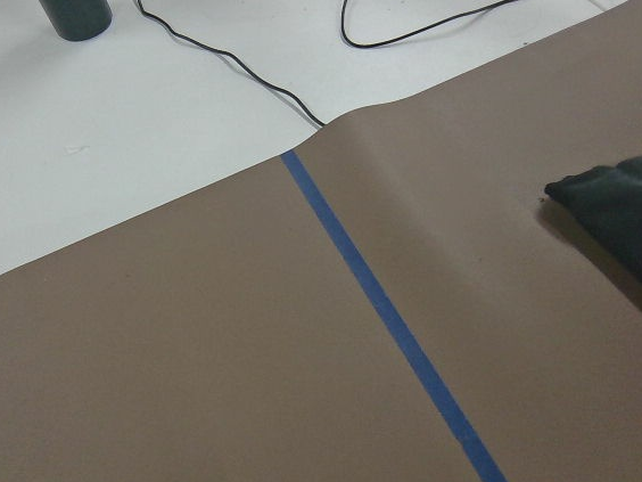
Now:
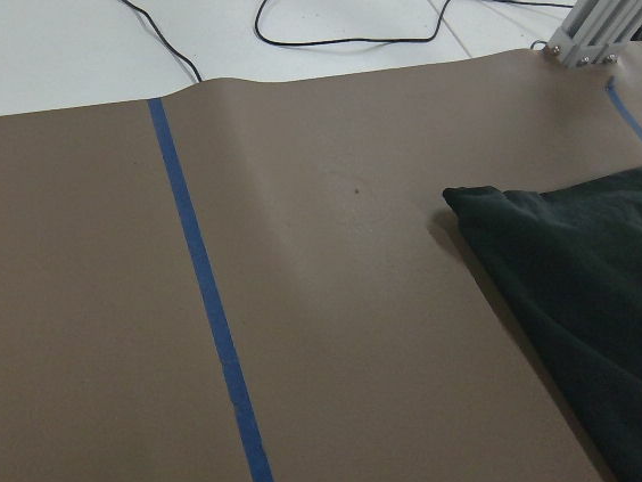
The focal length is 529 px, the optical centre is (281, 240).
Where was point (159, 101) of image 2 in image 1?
[293, 154]
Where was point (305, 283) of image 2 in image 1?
[521, 325]
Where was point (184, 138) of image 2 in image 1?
[332, 188]
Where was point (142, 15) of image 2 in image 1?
[228, 57]
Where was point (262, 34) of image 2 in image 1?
[352, 41]
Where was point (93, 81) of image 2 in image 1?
[201, 139]
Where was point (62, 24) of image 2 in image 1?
[154, 89]
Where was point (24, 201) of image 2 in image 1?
[195, 299]
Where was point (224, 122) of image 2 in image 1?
[368, 159]
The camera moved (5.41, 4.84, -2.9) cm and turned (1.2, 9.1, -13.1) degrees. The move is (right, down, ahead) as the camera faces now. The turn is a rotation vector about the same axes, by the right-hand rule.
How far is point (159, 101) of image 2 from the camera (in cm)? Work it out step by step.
In image 1: (293, 154)
Lens distortion: small
Without the rotation = (293, 154) rotated by (-1.2, -9.1, 13.1) degrees = (227, 160)
Disparity in x = 227 - 159 = 68 px
Pixels from centre = 227 - 281 = -54 px
Depth = (focal length × move right - pixels from centre × move ahead) / disparity = (529 × 5.41 - (-54) × (-2.9)) / 68 = (2861.89 - 156.6) / 68 = 2705.29 / 68 = 39.8 cm
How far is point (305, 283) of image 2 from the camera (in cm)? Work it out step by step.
In image 1: (521, 325)
Lens distortion: small
Without the rotation = (521, 325) rotated by (-1.2, -9.1, 13.1) degrees = (402, 372)
Disparity in x = 402 - 305 = 97 px
Pixels from centre = 402 - 281 = 121 px
Depth = (focal length × move right - pixels from centre × move ahead) / disparity = (529 × 5.41 - 121 × (-2.9)) / 97 = (2861.89 - (-350.9)) / 97 = 3212.79 / 97 = 33.1 cm
